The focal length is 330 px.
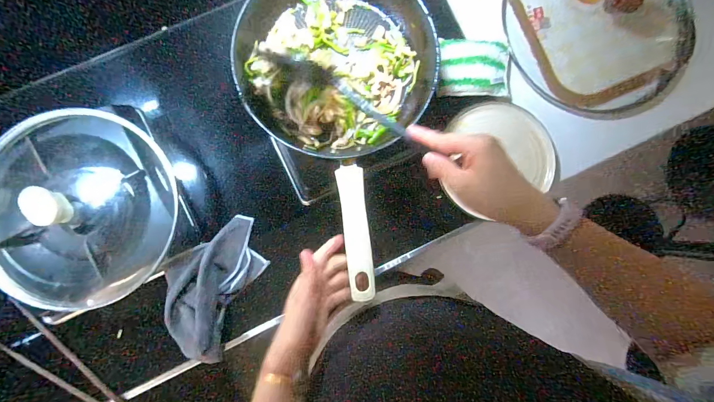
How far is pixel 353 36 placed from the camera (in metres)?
0.49

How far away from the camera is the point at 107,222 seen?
493mm

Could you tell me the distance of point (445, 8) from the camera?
0.57m

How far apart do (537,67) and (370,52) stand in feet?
1.00

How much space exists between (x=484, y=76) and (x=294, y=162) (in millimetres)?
336

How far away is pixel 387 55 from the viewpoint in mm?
483

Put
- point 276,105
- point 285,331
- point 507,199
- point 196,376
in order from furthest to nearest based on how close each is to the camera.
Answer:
point 196,376
point 276,105
point 285,331
point 507,199

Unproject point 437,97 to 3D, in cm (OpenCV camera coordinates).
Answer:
(13.2, -16.9, 54.5)

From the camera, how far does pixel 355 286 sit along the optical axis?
1.364 ft

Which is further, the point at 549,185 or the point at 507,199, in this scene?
the point at 549,185

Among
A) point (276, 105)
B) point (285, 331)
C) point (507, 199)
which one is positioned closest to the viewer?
point (507, 199)

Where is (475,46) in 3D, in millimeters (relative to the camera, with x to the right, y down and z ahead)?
(192, -250, 541)

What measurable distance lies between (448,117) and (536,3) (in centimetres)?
26.6

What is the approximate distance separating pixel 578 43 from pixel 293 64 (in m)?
0.49

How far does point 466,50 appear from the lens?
0.54m

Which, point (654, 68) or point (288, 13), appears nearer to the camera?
point (288, 13)

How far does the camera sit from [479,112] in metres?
0.55

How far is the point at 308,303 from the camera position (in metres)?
0.40

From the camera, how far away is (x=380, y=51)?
485mm

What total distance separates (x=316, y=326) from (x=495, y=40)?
53.5 cm

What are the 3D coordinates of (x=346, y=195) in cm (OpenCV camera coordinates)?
(-1.4, -0.7, 43.7)

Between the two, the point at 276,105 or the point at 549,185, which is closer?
the point at 276,105

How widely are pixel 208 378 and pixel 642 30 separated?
1.04m
